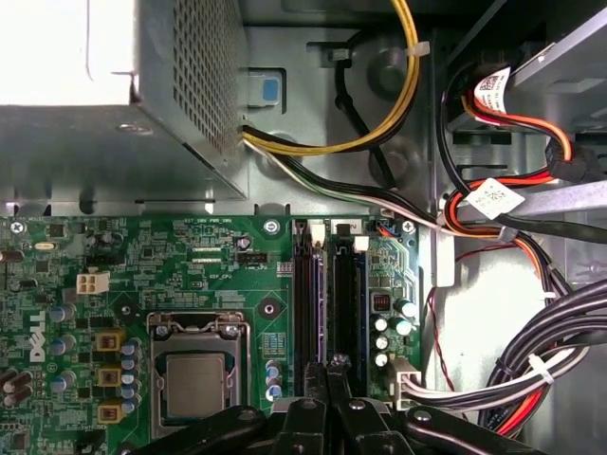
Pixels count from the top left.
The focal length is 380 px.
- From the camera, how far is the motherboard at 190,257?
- The motherboard at 190,257 has a depth from the camera of 19.9 cm.
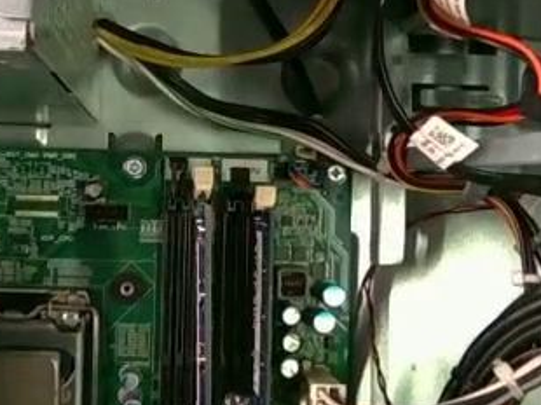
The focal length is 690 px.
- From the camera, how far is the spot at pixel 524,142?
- The spot at pixel 524,142 has a depth from the camera of 16.8 cm.
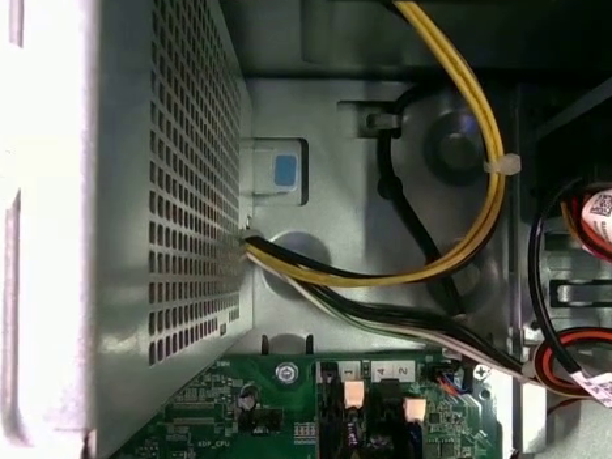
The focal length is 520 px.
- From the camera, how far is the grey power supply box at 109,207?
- The grey power supply box at 109,207 has a depth from the camera of 5.7 cm.
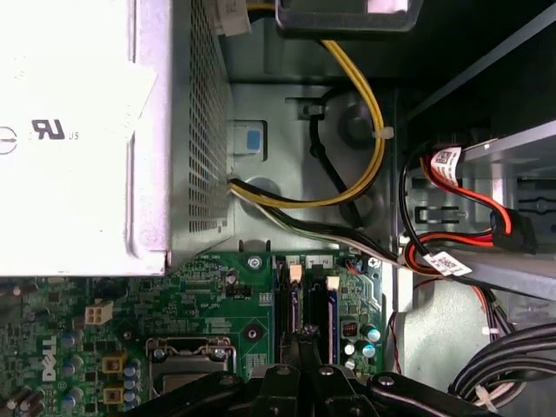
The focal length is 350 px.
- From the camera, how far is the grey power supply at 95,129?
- The grey power supply at 95,129 has a depth from the camera of 6.8 cm.
